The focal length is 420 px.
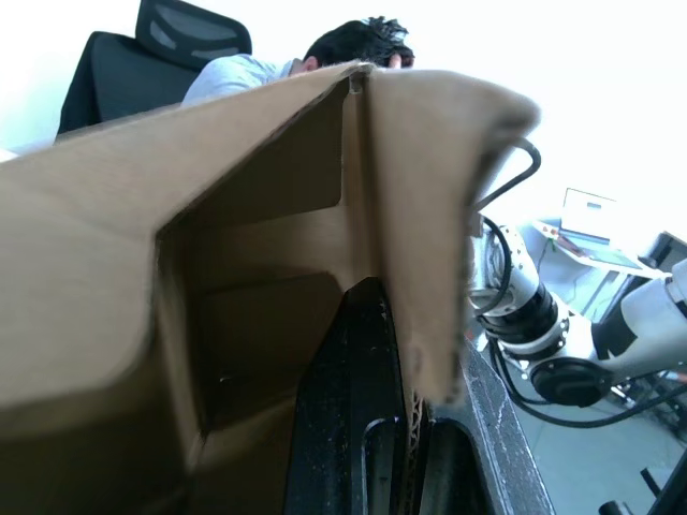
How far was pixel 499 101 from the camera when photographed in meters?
0.062

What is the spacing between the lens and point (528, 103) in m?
0.062

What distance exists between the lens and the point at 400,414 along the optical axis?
0.201 ft

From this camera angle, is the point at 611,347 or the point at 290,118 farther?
the point at 611,347

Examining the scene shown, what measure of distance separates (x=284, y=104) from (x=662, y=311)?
364mm

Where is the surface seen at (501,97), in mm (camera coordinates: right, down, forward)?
(23, -23, 62)

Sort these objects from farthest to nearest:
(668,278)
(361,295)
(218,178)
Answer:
(668,278) → (361,295) → (218,178)

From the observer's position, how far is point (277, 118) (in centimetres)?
5.8

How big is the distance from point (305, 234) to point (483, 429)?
2.87 inches

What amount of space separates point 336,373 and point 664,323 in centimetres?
34.9

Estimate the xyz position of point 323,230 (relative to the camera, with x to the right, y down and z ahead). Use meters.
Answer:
(-0.006, -0.007, 0.114)

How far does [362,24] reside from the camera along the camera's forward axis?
94.8 cm

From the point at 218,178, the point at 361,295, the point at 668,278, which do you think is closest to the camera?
the point at 218,178

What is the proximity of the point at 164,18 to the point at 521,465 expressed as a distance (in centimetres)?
127.3

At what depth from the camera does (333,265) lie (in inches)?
4.57

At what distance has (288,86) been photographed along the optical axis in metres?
0.059

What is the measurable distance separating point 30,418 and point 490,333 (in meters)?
0.337

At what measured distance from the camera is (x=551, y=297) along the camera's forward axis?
0.349 meters

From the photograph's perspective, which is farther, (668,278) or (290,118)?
(668,278)

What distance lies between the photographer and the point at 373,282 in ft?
0.289

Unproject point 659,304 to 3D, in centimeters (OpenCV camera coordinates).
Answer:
(24.1, 3.7, 31.9)

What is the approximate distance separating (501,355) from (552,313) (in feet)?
0.192

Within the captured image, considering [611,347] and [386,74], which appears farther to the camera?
[611,347]
